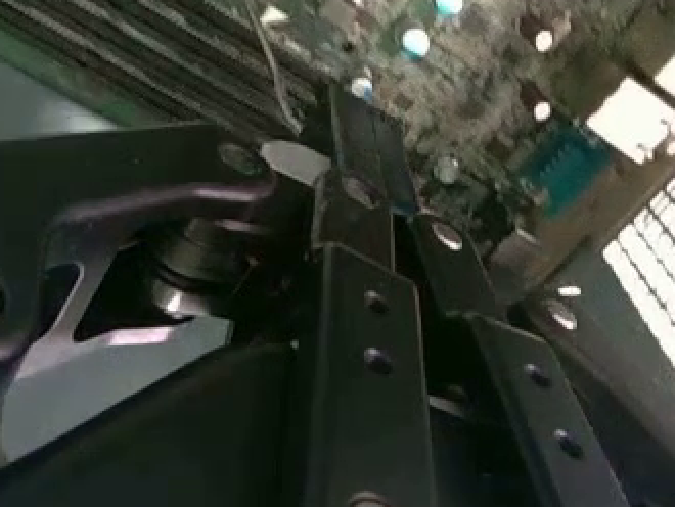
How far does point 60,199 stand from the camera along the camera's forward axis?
88 millimetres

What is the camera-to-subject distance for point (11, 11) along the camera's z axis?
216mm

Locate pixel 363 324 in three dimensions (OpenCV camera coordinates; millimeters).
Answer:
(3, 8, 92)

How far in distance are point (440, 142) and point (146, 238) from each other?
0.161 m

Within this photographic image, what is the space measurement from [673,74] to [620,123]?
19mm

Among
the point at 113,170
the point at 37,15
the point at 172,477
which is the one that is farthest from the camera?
the point at 37,15

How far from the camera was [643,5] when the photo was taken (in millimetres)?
233

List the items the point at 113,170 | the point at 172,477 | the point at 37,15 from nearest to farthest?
the point at 172,477, the point at 113,170, the point at 37,15

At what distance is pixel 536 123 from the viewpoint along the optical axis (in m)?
0.254

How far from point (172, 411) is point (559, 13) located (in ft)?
0.641

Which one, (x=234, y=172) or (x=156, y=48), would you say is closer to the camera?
(x=234, y=172)

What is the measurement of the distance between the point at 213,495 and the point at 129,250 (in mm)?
48

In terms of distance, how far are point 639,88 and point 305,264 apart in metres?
0.149

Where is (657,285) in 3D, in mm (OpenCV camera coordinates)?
(82, 8, 214)

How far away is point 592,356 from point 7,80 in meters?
0.182

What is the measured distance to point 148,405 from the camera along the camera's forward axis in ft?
0.252

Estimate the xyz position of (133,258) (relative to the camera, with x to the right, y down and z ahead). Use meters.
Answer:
(-0.028, 0.001, 0.111)

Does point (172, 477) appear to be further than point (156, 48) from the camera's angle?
No

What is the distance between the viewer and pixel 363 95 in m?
0.233

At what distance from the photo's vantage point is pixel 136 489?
68 mm

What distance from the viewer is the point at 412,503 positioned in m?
0.071

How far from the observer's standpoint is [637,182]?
9.24 inches

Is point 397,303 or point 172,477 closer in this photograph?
point 172,477
